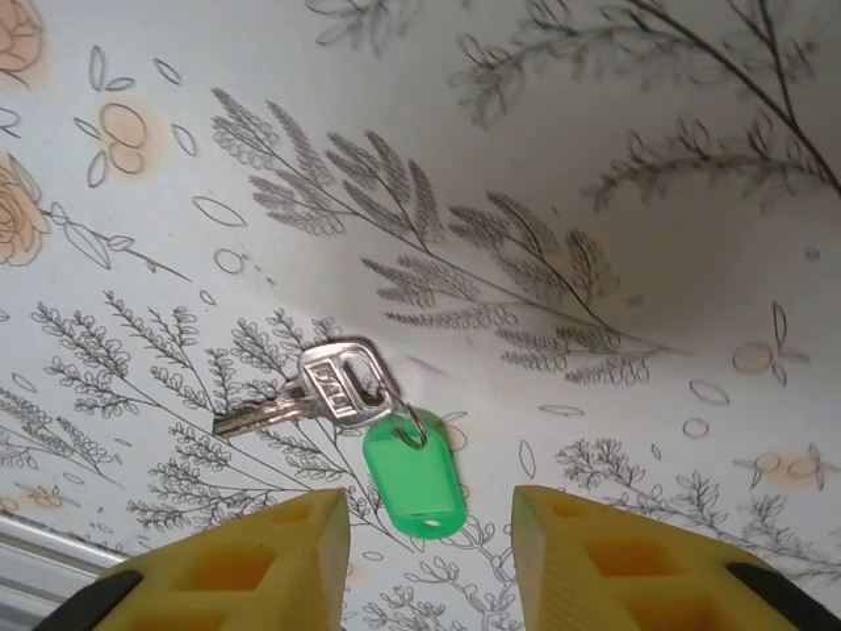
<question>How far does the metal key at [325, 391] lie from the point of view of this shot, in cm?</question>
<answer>In this image, the depth of the metal key at [325, 391] is roughly 12.6 cm.</answer>
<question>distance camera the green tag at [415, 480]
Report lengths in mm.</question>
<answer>The camera is separated from the green tag at [415, 480] by 137 mm.</answer>
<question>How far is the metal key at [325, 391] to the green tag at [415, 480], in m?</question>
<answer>Straight-line distance, the metal key at [325, 391] to the green tag at [415, 480]: 0.035 m.</answer>
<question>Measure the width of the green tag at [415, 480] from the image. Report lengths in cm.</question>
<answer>Width-wise, the green tag at [415, 480] comes in at 2.2 cm.</answer>
